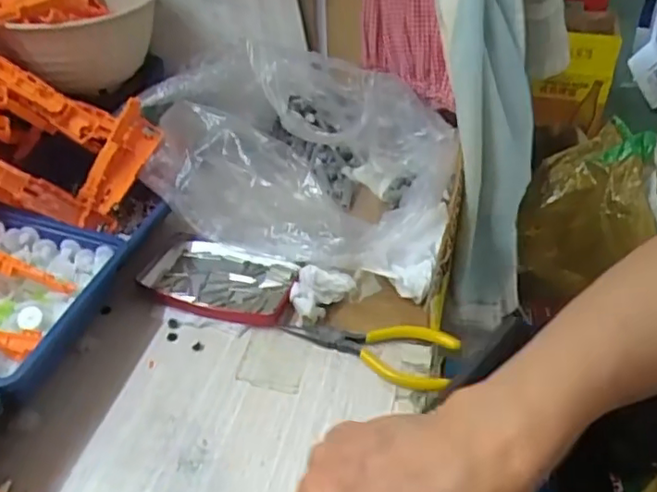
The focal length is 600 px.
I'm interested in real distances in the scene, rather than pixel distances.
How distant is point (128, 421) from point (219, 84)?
1.030 feet

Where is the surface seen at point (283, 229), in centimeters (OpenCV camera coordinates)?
(-3.6, -1.3, 47.9)

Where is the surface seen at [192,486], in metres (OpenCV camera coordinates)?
(-0.079, 0.141, 0.351)

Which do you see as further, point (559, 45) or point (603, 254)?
point (603, 254)

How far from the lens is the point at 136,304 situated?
0.467 metres

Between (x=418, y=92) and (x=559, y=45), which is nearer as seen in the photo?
(x=559, y=45)

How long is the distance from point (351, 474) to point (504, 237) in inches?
12.50

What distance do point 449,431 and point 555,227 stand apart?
0.680m

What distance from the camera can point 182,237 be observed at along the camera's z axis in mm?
522

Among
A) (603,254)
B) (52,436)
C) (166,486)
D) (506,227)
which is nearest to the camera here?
(166,486)

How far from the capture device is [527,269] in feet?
2.902

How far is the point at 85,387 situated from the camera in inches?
16.71

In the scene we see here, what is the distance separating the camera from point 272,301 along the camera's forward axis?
1.534 feet

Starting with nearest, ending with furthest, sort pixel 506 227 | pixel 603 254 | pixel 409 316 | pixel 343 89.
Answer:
pixel 409 316, pixel 506 227, pixel 343 89, pixel 603 254

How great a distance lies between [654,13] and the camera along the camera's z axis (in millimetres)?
2374

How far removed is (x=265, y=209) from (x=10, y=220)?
0.190 m

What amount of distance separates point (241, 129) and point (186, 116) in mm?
49

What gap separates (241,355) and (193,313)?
0.054m

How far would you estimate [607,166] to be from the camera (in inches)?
35.41

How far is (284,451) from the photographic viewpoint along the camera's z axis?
36.7 cm

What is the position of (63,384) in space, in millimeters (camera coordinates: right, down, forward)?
(-185, 97, 421)

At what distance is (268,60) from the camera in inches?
20.87

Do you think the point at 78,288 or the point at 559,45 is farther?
the point at 559,45
